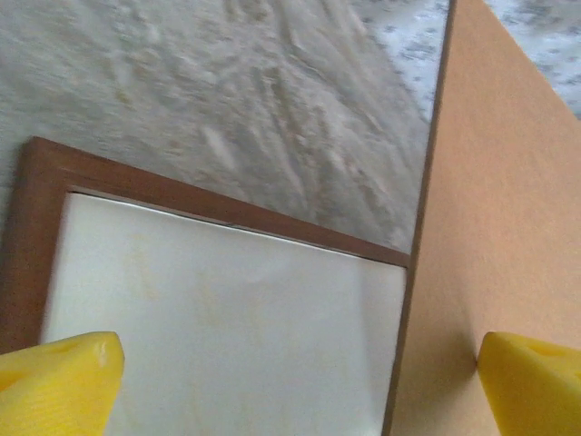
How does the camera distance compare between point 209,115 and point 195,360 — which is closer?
point 195,360

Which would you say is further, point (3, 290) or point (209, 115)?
point (209, 115)

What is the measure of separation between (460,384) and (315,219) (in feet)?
0.73

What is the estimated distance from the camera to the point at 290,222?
25.6 cm

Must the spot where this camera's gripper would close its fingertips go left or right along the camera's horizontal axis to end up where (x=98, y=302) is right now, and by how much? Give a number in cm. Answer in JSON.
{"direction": "left", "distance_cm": 8.8}

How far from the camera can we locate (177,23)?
0.669ft

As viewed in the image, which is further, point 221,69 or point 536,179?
point 221,69

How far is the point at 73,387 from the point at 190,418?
0.14m

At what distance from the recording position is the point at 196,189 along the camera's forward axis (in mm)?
189

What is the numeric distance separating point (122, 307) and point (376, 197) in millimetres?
320

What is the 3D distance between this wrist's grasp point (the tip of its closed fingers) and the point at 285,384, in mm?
187

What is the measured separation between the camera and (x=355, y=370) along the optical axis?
0.34 metres

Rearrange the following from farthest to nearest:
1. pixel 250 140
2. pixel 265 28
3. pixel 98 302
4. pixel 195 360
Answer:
pixel 265 28 → pixel 250 140 → pixel 195 360 → pixel 98 302

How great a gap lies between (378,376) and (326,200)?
0.683 ft

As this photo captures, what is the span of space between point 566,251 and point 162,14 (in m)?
0.22

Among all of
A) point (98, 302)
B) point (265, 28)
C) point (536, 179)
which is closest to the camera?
point (536, 179)

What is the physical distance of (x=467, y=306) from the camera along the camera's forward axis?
0.317 ft

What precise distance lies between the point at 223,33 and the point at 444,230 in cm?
20.7

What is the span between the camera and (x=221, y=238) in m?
0.22

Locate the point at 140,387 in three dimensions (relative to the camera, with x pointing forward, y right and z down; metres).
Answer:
(0.169, -0.074, 0.081)

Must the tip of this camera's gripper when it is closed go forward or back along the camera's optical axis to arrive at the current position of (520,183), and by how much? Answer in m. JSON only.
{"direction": "forward", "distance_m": 0.021}

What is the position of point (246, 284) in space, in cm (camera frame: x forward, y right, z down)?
(23.4, -3.2, 4.3)

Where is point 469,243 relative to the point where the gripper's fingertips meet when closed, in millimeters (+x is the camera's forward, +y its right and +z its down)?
(6, 47, -28)

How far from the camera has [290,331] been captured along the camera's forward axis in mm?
269

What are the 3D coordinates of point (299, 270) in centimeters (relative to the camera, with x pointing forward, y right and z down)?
(28.3, 0.3, 4.1)

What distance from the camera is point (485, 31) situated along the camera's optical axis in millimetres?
111

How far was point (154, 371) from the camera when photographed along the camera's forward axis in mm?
176
